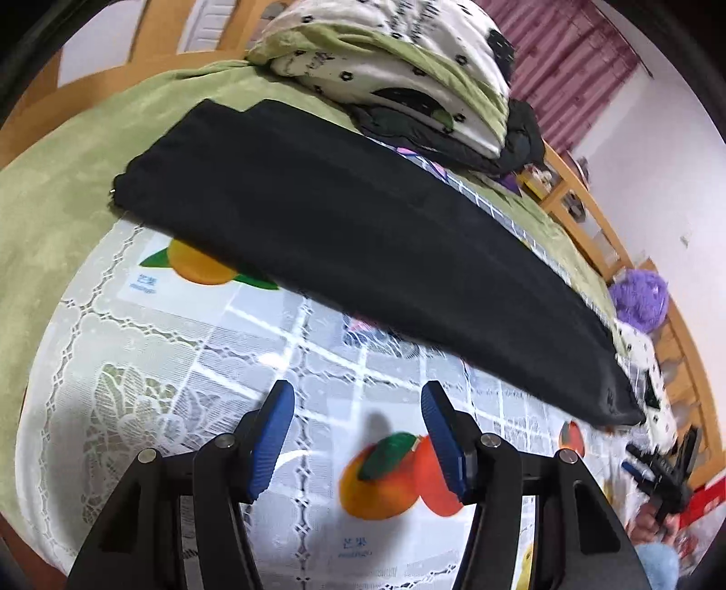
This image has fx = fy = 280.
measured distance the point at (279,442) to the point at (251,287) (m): 0.094
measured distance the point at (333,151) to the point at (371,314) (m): 0.208
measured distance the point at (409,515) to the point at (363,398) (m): 0.071
